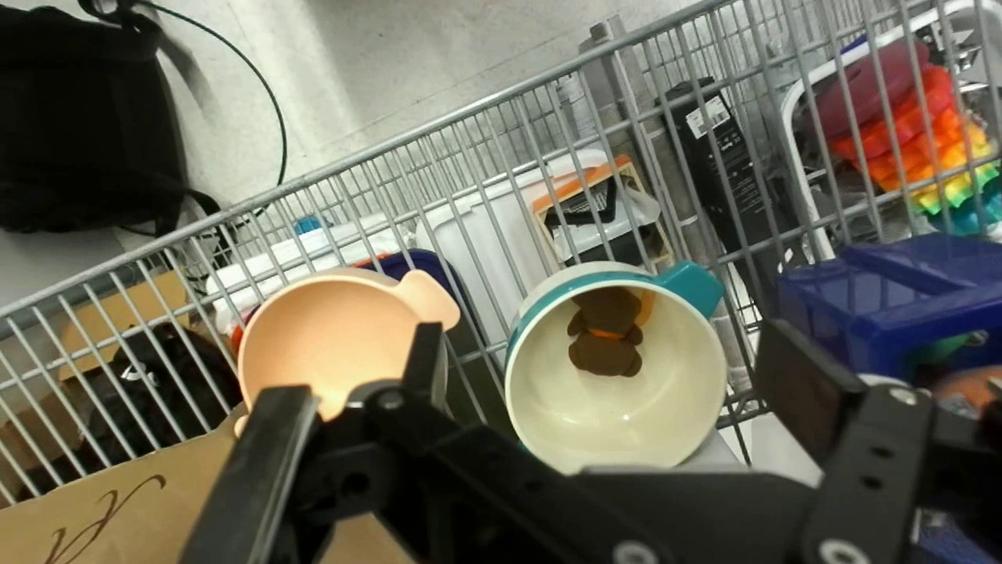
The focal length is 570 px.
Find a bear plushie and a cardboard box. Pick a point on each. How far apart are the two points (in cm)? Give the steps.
Bear plushie: at (603, 353), depth ≈ 34.9 cm
Cardboard box: at (116, 518), depth ≈ 32.4 cm
Offset in the image plane ≈ 29.4 cm
Depth offset = 34.9 - 32.4 = 2.5 cm
Total distance = √(offset in the image plane² + depth offset²) = √(29.4² + 2.5²) = 29.5 cm
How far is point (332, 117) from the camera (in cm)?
102.9
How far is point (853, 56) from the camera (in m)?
0.76
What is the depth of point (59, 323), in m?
0.81
